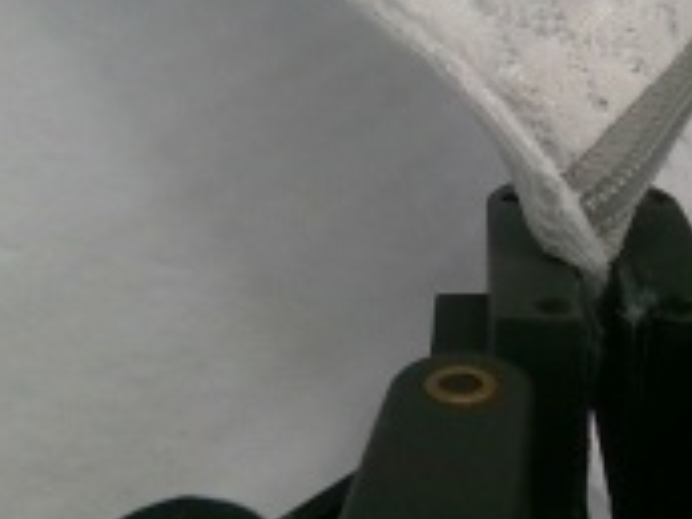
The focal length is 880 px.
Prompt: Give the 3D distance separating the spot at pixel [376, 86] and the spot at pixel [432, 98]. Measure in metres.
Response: 0.008 m

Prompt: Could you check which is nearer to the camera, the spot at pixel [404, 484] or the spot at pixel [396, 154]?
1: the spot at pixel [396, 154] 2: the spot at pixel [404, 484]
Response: 2: the spot at pixel [404, 484]

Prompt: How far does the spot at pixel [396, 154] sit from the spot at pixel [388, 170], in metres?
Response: 0.003 m

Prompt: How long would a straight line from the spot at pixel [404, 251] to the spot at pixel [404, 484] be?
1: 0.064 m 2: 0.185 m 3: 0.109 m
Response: 1: 0.064 m

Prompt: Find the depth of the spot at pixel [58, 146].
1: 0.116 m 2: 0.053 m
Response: 1: 0.116 m

